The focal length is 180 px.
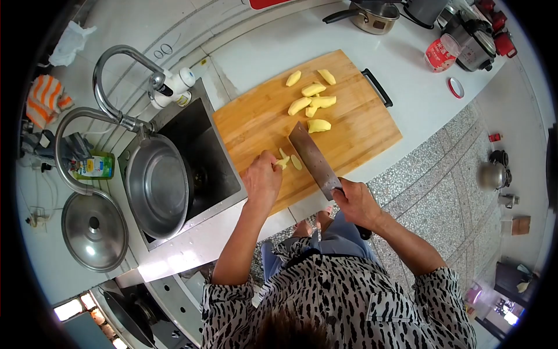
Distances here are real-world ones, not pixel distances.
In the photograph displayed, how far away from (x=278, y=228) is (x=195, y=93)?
461 millimetres

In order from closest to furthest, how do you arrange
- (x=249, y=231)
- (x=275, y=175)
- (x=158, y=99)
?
1. (x=249, y=231)
2. (x=275, y=175)
3. (x=158, y=99)

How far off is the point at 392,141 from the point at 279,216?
33.8cm

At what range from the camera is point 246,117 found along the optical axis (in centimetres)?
41.9

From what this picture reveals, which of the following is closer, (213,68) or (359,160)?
(359,160)

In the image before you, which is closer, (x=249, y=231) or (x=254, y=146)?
(x=249, y=231)

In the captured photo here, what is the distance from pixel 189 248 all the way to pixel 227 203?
0.214m

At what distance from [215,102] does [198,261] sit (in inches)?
18.55

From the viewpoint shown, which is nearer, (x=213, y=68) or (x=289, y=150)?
(x=289, y=150)

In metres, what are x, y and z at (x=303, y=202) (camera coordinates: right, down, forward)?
(0.034, 0.079, 0.421)

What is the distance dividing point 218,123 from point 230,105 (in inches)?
2.15

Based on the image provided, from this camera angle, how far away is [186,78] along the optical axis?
1.233 ft

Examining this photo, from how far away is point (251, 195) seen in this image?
0.321 m

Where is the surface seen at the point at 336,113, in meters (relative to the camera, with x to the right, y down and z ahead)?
(0.112, -0.132, 0.398)

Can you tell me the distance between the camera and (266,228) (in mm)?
421

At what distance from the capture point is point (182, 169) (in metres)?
0.443

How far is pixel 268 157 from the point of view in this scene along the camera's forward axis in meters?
0.343

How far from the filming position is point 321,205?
1.371 feet

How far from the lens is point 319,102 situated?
0.386m

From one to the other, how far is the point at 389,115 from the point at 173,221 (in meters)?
0.765

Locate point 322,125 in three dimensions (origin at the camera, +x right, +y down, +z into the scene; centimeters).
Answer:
(7.4, -9.7, 38.5)

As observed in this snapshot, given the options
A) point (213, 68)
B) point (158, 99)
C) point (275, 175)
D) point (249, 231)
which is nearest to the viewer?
point (249, 231)

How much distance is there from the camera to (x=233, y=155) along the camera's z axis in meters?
0.414
